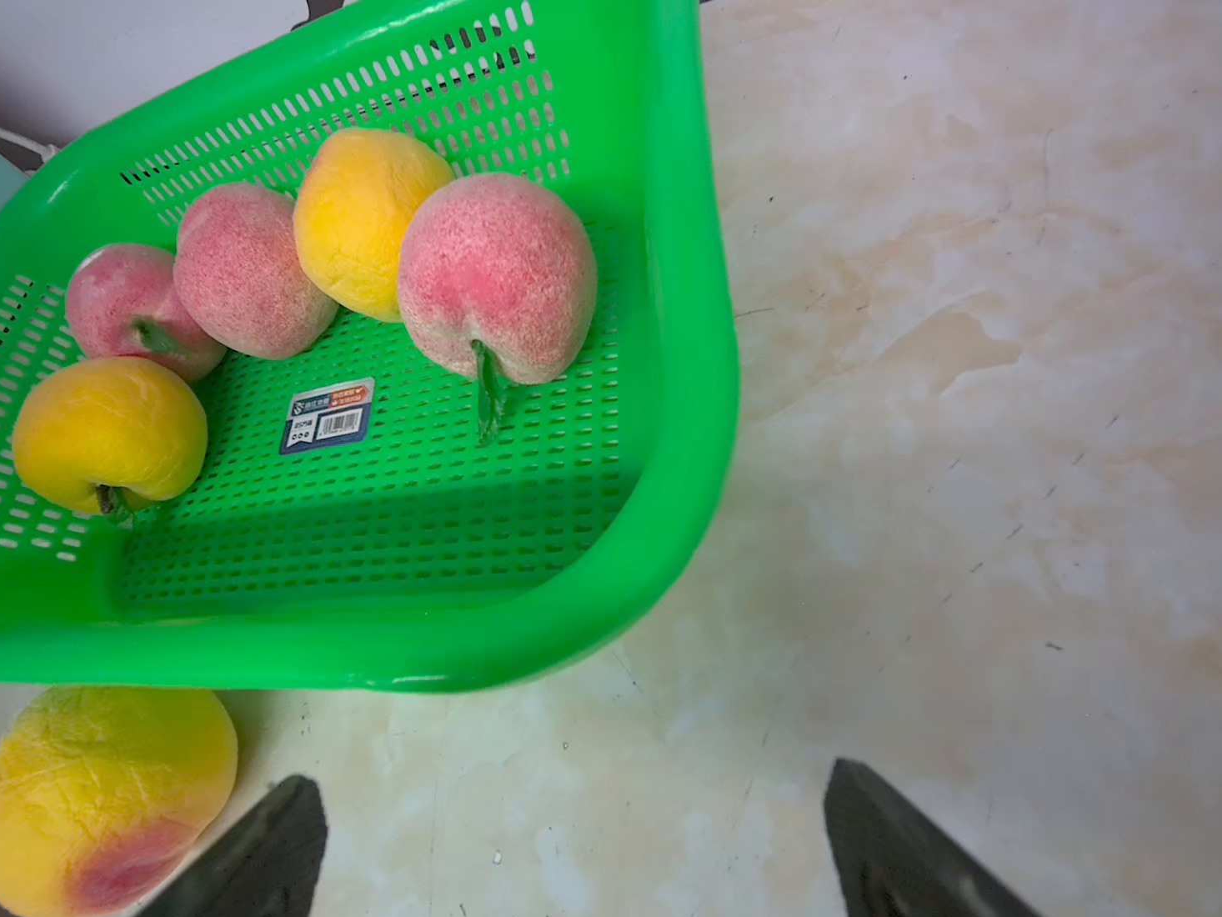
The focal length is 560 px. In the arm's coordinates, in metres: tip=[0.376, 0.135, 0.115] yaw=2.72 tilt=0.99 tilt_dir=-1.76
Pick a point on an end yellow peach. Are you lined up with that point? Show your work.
End yellow peach: pixel (105, 783)
Spot straight below the gripper: (682, 805)
Offset right in the image ≈ -0.182 m
Offset up in the image ≈ 0.004 m
Image right, in the arm's axes = (cos(yaw), sin(yaw)) = (cos(2.72), sin(2.72)) = (-0.912, 0.409)
Image up, in the arm's axes = (-sin(yaw), cos(yaw)) = (-0.409, -0.912)
Move = offset right · image right + offset up · image up = -0.182 · (-0.912, 0.409) + 0.004 · (-0.409, -0.912) = (0.164, -0.078) m
Goal = tip + move = (0.376, 0.135) + (0.164, -0.078) = (0.540, 0.057) m
Distance to move = √(0.164² + (-0.078)²) = 0.182 m
Lined up (within 0.02 m)? 0.182 ≥ 0.02, so no
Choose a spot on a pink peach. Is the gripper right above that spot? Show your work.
Pink peach: pixel (244, 286)
Spot straight below the gripper: (682, 805)
Offset right in the image ≈ -0.176 m
Offset up in the image ≈ 0.199 m
Image right, in the arm's axes = (cos(yaw), sin(yaw)) = (cos(2.72), sin(2.72)) = (-0.912, 0.409)
Image up, in the arm's axes = (-sin(yaw), cos(yaw)) = (-0.409, -0.912)
Move = offset right · image right + offset up · image up = -0.176 · (-0.912, 0.409) + 0.199 · (-0.409, -0.912) = (0.079, -0.253) m
Goal = tip + move = (0.376, 0.135) + (0.079, -0.253) = (0.455, -0.118) m
Distance to move = √(0.079² + (-0.253)²) = 0.265 m
Lined up (within 0.02 m)? 0.265 ≥ 0.02, so no
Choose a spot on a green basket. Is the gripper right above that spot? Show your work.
Green basket: pixel (422, 560)
Spot straight below the gripper: (682, 805)
Offset right in the image ≈ -0.105 m
Offset up in the image ≈ 0.087 m
Image right, in the arm's axes = (cos(yaw), sin(yaw)) = (cos(2.72), sin(2.72)) = (-0.912, 0.409)
Image up, in the arm's axes = (-sin(yaw), cos(yaw)) = (-0.409, -0.912)
Move = offset right · image right + offset up · image up = -0.105 · (-0.912, 0.409) + 0.087 · (-0.409, -0.912) = (0.060, -0.122) m
Goal = tip + move = (0.376, 0.135) + (0.060, -0.122) = (0.436, 0.013) m
Distance to move = √(0.060² + (-0.122)²) = 0.136 m
Lined up (within 0.02 m)? 0.136 ≥ 0.02, so no
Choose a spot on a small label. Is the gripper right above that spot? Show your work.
Small label: pixel (328, 414)
Spot straight below the gripper: (682, 805)
Offset right in the image ≈ -0.169 m
Offset up in the image ≈ 0.167 m
Image right, in the arm's axes = (cos(yaw), sin(yaw)) = (cos(2.72), sin(2.72)) = (-0.912, 0.409)
Image up, in the arm's axes = (-sin(yaw), cos(yaw)) = (-0.409, -0.912)
Move = offset right · image right + offset up · image up = -0.169 · (-0.912, 0.409) + 0.167 · (-0.409, -0.912) = (0.086, -0.221) m
Goal = tip + move = (0.376, 0.135) + (0.086, -0.221) = (0.462, -0.086) m
Distance to move = √(0.086² + (-0.221)²) = 0.237 m
Lined up (within 0.02 m)? 0.237 ≥ 0.02, so no
